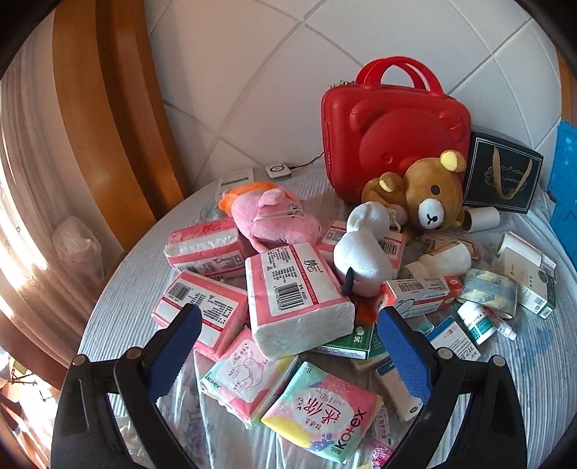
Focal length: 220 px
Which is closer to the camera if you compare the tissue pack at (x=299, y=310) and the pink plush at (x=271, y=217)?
the tissue pack
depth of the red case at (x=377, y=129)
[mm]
300 millimeters
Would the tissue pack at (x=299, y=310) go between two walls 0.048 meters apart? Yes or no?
no
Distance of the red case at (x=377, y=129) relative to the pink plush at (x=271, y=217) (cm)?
22.8 centimeters
